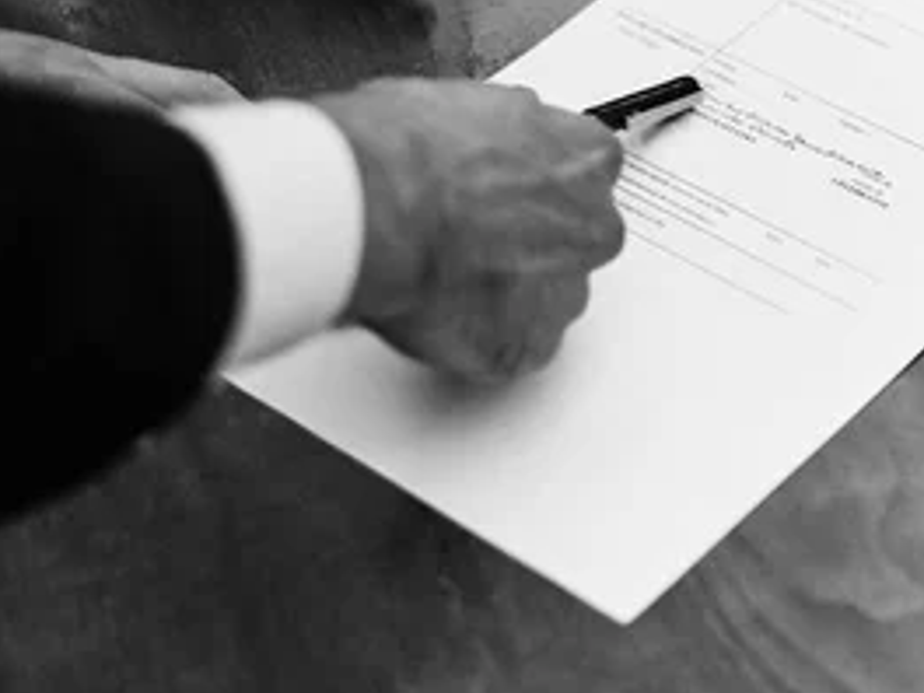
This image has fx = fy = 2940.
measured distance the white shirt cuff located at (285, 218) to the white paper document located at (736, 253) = 17.6 cm
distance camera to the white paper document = 102.2 cm
